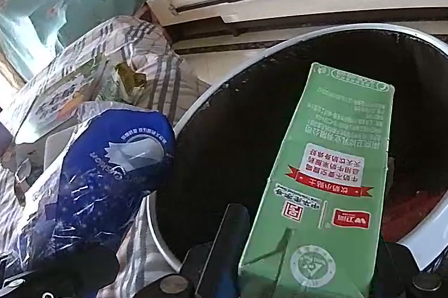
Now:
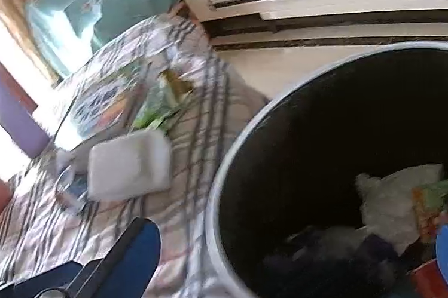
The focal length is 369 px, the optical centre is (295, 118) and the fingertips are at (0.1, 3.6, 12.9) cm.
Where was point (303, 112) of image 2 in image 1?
[247, 96]
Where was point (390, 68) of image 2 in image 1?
[331, 50]
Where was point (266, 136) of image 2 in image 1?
[207, 119]
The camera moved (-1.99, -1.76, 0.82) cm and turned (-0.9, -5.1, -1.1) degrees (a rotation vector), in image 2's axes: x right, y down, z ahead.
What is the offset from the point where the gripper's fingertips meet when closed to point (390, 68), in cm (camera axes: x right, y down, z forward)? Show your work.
Same point in image 1: (331, 50)
Lens distortion: too large to triangulate
Estimated depth: about 26.0 cm
Right of the camera: about 6.9 cm
Down from the camera: about -3.6 cm
Offset = (right, down, depth) - fingertips = (6.9, -3.6, 26.0) - (0.1, 3.6, 12.9) = (6.8, -7.2, 13.1) cm
If I closed now, would that point be between the fingertips? no
